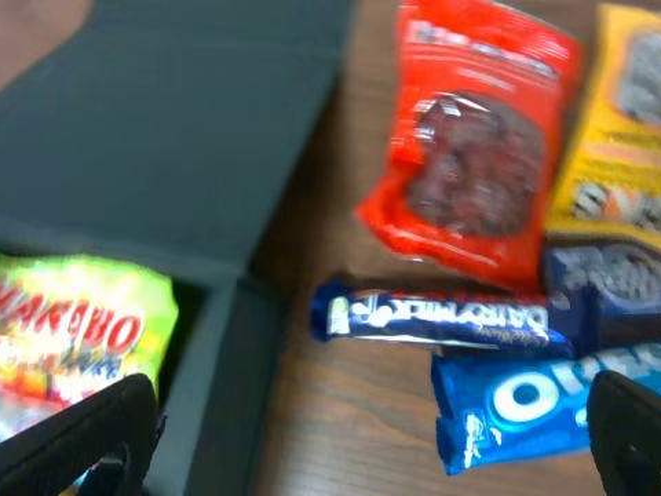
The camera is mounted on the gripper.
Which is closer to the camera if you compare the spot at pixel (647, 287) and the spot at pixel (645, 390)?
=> The closer one is the spot at pixel (645, 390).
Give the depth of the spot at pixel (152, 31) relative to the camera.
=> 32.7 cm.
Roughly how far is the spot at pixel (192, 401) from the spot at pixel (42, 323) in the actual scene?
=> Around 13.3 cm, point to point.
